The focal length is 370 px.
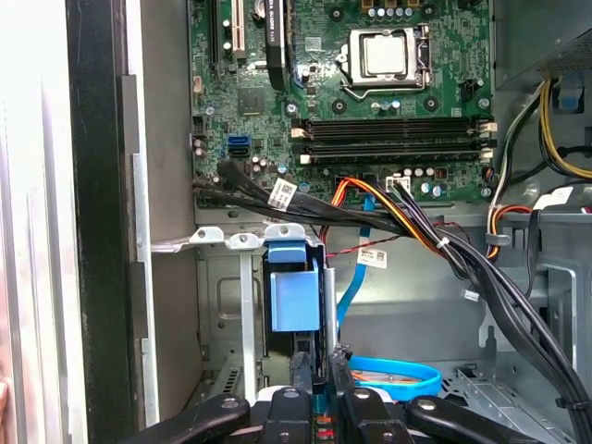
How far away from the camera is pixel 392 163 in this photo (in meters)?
0.292

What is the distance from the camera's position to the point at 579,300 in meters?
0.211

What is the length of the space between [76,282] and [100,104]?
0.071 metres

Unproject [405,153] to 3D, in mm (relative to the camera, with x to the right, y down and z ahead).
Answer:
(86, -57, 283)

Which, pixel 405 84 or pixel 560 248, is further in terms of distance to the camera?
pixel 405 84

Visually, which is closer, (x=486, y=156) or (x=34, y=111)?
(x=486, y=156)

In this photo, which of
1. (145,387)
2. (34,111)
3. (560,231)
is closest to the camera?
(145,387)

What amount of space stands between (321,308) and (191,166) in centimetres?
17.9

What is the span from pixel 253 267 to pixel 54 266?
0.249m

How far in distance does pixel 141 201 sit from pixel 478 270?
0.668ft

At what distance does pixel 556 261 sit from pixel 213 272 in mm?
252

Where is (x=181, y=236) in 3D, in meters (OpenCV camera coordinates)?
(-0.083, 0.007, 0.270)

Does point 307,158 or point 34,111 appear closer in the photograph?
point 307,158

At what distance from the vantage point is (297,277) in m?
0.161

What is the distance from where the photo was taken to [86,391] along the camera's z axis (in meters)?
0.145

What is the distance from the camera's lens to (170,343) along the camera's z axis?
0.759ft

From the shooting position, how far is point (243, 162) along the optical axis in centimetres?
29.5

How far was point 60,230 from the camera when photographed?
0.320 m

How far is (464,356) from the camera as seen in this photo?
0.322 metres

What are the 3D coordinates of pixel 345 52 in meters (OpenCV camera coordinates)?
(0.041, -0.141, 0.295)

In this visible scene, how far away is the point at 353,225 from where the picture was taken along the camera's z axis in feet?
0.806

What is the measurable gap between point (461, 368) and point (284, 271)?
0.238m

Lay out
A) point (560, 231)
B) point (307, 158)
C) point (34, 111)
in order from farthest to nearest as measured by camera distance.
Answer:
point (34, 111), point (307, 158), point (560, 231)
